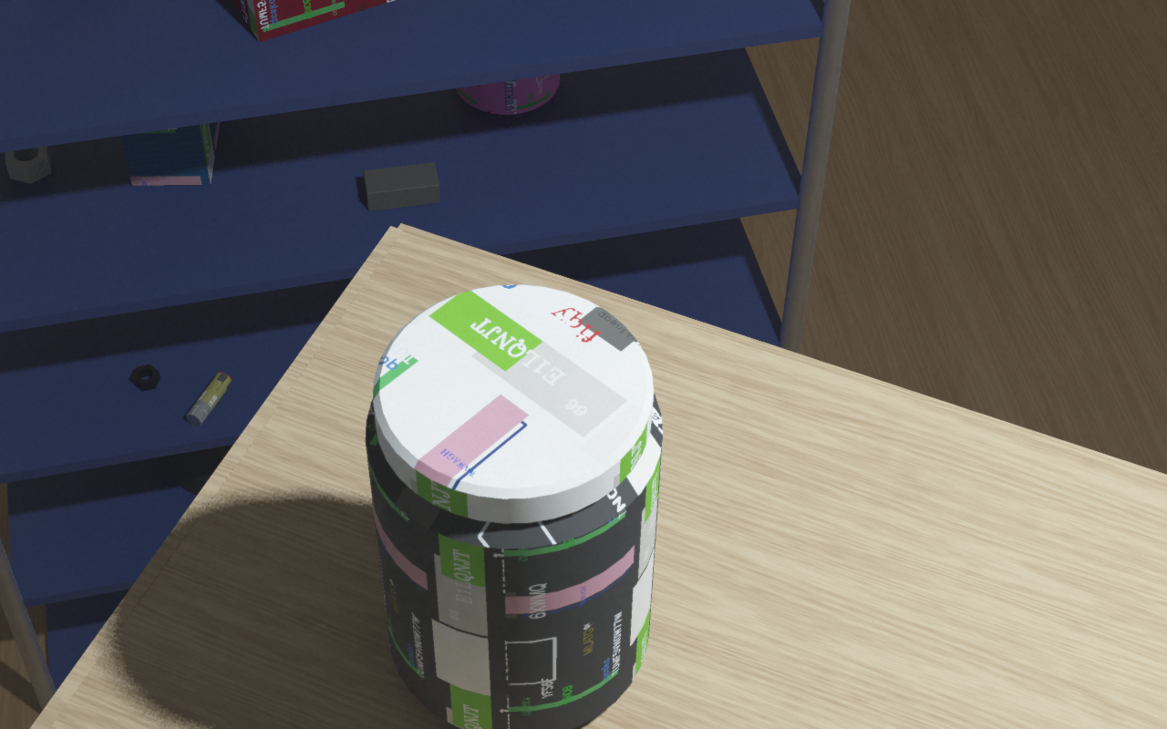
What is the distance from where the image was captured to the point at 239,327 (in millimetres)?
1647

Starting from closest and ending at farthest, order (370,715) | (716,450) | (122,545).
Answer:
(370,715), (716,450), (122,545)

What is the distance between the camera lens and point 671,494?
0.669 m

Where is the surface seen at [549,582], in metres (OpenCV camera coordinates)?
(-0.010, 0.061, 0.537)

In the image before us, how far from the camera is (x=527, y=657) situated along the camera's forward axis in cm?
56.4

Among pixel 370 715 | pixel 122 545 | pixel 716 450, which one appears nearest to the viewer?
pixel 370 715

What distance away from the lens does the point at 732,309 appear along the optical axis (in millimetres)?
1668

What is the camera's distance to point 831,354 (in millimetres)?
2111

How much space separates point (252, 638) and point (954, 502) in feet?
0.798

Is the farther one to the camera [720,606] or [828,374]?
[828,374]

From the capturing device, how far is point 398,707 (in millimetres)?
612

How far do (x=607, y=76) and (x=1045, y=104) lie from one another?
95.8 cm

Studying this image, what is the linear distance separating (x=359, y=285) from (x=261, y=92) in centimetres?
63.0

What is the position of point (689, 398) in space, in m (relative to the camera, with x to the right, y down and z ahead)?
(0.038, 0.012, 0.698)

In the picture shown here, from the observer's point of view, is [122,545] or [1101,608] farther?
[122,545]

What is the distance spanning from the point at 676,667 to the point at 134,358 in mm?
1085

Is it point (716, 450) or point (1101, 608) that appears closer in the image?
point (1101, 608)

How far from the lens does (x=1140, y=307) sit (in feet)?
7.093

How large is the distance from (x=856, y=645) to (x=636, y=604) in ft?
0.298

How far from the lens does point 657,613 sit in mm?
637

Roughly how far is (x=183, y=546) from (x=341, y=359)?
0.096 m

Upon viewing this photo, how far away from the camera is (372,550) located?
2.139 feet

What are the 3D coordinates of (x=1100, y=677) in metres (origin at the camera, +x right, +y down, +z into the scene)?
(0.167, 0.101, 0.623)
